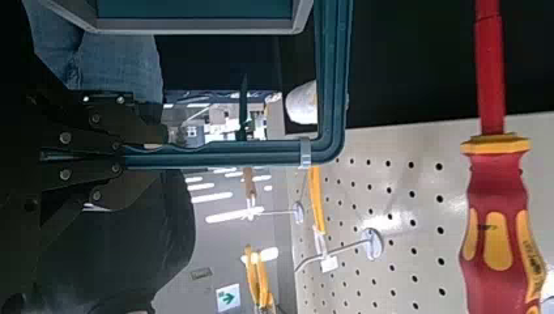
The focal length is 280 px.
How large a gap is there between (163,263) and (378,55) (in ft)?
2.686

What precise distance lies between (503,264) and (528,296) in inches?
0.66

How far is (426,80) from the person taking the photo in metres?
0.269

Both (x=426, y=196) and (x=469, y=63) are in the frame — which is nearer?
(x=469, y=63)

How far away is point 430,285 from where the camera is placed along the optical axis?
26.7 centimetres

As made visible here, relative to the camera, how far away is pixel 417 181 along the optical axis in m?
0.270

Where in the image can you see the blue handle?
(332, 93)

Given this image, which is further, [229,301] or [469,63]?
[229,301]

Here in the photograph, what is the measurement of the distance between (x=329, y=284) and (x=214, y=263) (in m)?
3.394

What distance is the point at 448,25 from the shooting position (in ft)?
0.808

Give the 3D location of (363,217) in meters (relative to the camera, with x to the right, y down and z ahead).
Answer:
(0.103, 0.070, 0.342)

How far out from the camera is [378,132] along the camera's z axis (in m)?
0.310

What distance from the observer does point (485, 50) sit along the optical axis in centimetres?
13.0

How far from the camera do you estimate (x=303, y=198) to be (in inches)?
18.52

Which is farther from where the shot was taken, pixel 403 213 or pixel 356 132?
pixel 356 132

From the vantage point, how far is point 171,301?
3.206 metres

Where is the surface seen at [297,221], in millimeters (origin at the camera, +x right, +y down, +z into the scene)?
(32, 106, 491)

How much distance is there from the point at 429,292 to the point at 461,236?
72 millimetres
